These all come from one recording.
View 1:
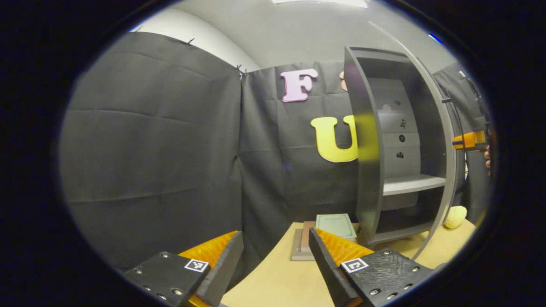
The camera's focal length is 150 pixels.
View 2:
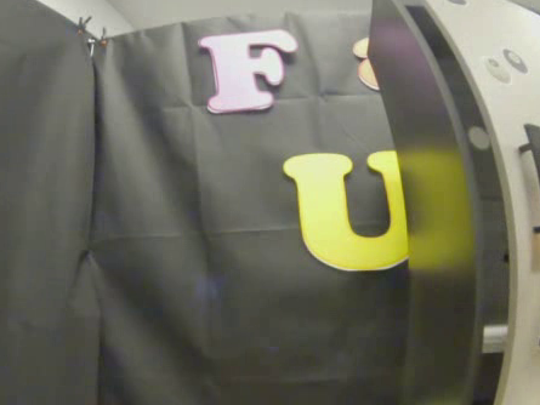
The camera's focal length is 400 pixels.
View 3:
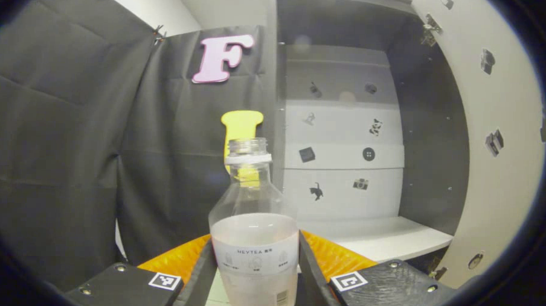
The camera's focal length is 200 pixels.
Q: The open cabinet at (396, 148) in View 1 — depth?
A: approx. 0.511 m
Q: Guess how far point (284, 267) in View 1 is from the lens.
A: approx. 0.382 m
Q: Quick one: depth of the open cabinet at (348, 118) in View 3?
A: approx. 0.257 m
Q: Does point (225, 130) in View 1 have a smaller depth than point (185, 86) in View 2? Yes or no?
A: yes
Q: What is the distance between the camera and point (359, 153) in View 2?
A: approx. 0.933 m
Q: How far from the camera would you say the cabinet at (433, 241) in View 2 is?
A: approx. 0.582 m
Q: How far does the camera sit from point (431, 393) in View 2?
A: approx. 0.512 m
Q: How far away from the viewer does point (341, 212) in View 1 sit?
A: approx. 0.736 m
